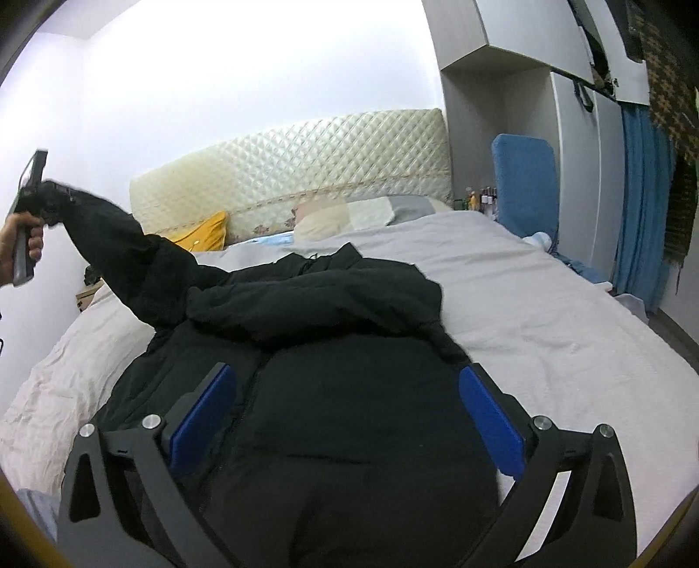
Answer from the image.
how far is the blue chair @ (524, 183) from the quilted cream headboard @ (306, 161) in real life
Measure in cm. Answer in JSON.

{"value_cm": 91.8}

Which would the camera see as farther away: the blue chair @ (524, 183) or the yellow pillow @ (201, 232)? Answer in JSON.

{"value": "yellow pillow"}

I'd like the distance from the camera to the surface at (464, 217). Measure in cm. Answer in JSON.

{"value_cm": 82.4}

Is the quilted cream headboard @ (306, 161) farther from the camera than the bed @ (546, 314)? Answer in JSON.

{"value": true}

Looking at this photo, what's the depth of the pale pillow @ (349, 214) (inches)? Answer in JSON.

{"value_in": 38.6}

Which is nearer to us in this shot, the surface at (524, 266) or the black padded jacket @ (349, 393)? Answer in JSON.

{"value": "black padded jacket @ (349, 393)"}

